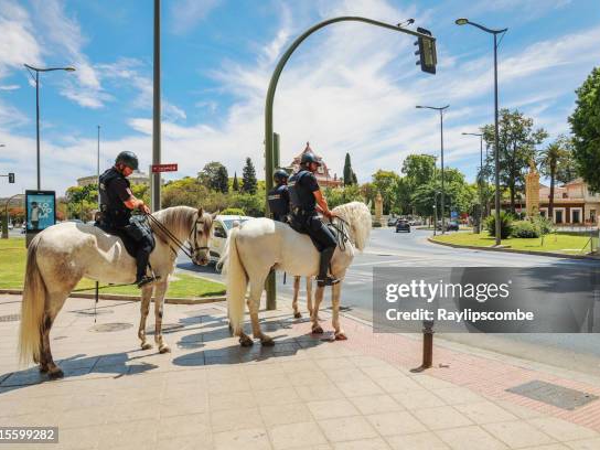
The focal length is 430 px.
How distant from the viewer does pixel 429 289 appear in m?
11.6

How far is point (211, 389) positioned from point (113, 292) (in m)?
7.35

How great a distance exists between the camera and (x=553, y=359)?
588 centimetres

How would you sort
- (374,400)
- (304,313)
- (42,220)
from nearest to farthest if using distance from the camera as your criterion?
(374,400)
(304,313)
(42,220)

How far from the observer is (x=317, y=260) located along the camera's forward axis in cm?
692

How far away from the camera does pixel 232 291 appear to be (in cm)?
640

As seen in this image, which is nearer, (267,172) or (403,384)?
(403,384)

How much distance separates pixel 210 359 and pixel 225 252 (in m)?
1.59

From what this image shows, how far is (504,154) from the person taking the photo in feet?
186

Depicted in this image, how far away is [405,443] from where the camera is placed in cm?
357

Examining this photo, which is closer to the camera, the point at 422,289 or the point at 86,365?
the point at 86,365

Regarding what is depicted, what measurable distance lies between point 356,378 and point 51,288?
3.94 metres

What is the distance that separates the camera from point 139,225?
6.13 m

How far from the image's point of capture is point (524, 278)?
13.0 metres

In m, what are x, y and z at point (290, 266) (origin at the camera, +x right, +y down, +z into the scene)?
(-0.15, 0.66, 6.83)

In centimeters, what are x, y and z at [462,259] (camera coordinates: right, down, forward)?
(741, 158, 1923)

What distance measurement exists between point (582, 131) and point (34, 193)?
39.4 metres

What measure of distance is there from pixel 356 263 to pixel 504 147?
154 feet

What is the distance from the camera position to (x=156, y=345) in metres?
6.66

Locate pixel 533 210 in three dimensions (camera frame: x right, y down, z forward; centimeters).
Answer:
(2461, -157, 4434)

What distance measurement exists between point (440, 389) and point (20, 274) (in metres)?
15.5

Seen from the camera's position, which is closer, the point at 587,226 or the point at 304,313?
the point at 304,313

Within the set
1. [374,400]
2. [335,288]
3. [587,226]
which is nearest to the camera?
[374,400]
